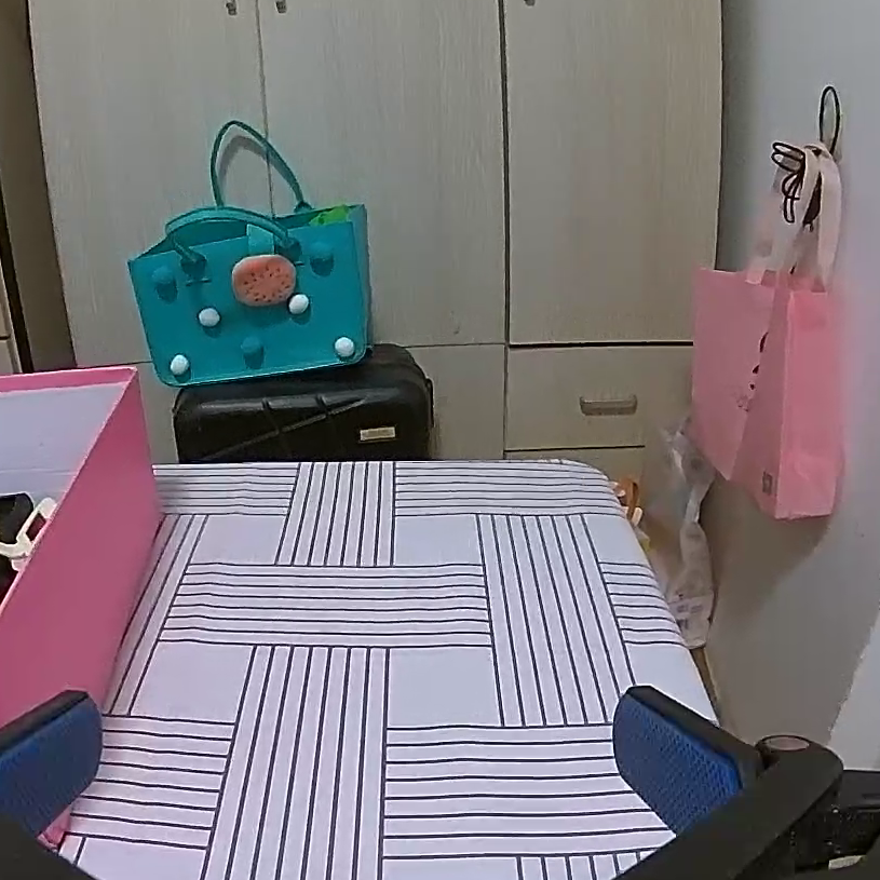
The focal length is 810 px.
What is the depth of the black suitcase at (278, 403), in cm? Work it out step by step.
Actual span ≈ 35.9 cm
Opposite edges: (174, 406), (433, 401)
Span in pixels = √((433 - 174)² + (406 - 401)²) = 259 px
Depth = focal length × actual span / span in pixels = 810 × 35.9 / 259 = 112.3 cm
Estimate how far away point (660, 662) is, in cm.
40.2
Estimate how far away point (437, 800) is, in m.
0.335
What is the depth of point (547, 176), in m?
1.119
